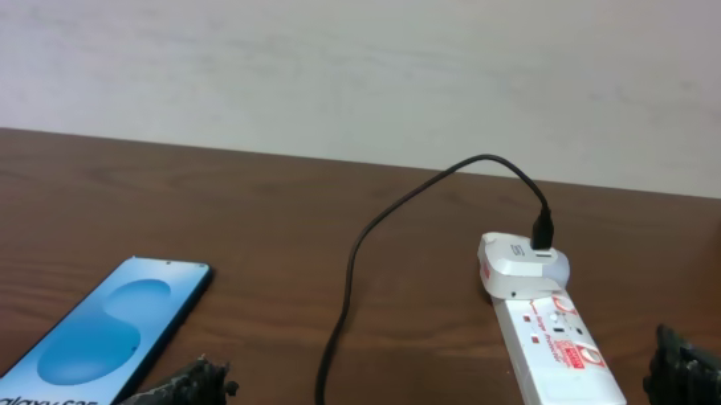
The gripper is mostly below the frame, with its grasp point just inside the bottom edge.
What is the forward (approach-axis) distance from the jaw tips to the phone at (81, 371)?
12.1 centimetres.
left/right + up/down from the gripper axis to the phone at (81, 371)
20.0 centimetres left, then 10.8 centimetres down.
